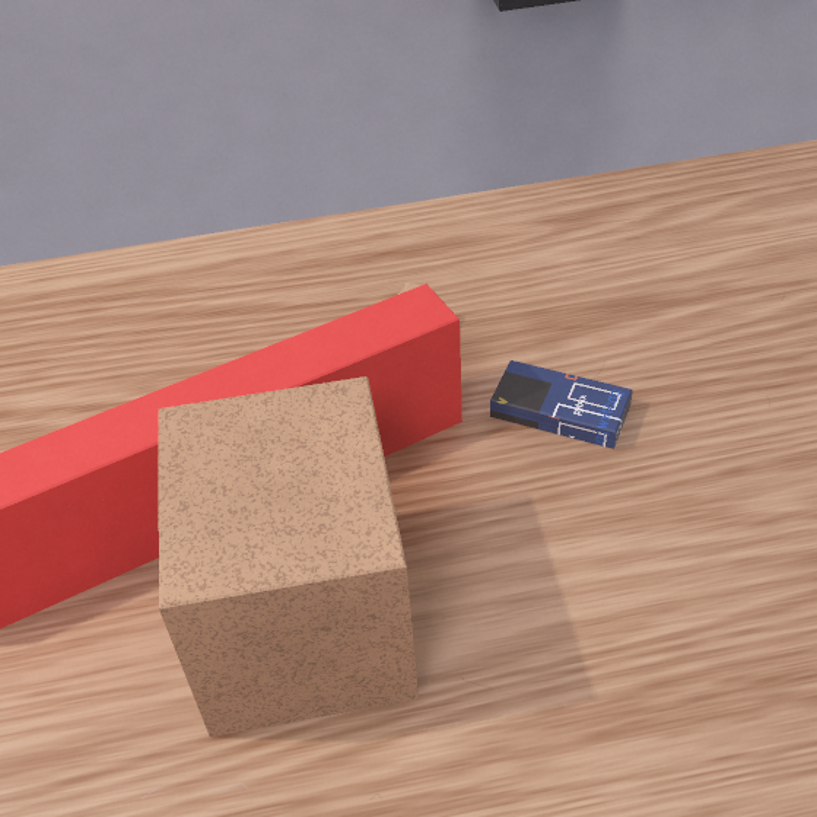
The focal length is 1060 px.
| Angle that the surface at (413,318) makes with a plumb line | 90 deg |
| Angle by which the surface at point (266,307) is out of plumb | 90 deg |
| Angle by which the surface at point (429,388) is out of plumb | 0 deg |
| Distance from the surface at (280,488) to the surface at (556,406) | 17 cm |
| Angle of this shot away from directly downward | 44 deg |
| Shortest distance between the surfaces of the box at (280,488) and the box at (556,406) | 8 cm |
